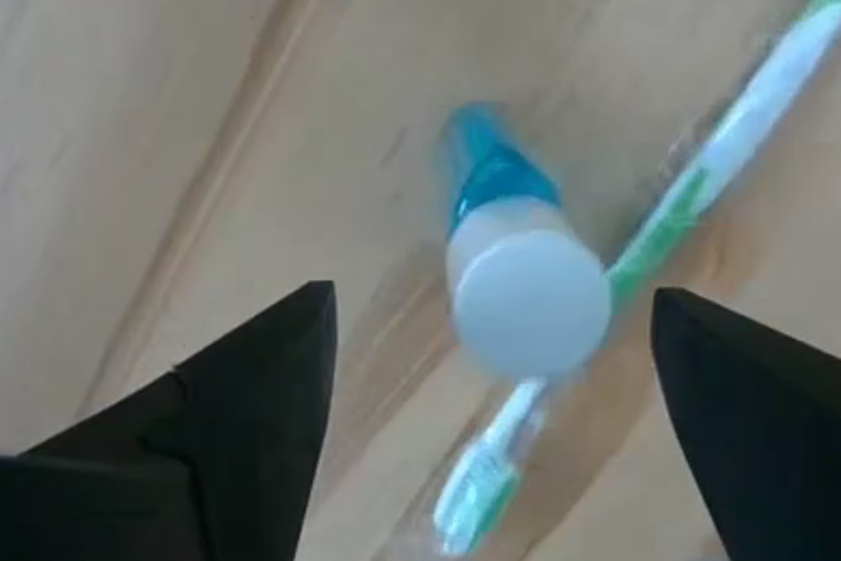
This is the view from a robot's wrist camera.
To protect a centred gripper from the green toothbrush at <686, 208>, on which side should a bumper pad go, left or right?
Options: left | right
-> right
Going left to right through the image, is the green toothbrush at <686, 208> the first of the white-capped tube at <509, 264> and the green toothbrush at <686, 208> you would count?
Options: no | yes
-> no
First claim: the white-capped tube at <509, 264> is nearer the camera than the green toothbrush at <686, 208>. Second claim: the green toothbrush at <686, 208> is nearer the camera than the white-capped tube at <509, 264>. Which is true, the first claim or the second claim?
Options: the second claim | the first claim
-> the first claim
